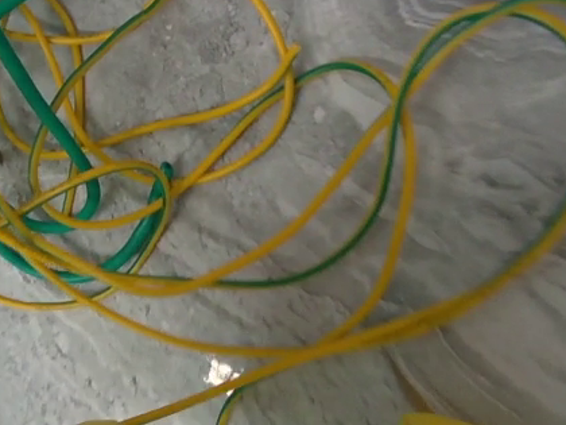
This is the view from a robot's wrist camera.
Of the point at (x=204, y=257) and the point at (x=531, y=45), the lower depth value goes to the point at (x=531, y=45).
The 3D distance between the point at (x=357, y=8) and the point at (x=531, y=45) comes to 0.03 metres.
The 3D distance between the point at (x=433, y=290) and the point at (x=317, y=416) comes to 0.03 metres.
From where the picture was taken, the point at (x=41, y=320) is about 0.13 metres away.
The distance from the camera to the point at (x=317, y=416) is 0.11 metres.
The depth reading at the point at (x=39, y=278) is 0.13 metres.
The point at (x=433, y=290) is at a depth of 0.10 metres.
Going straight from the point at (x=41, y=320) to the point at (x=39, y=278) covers 0.01 metres.
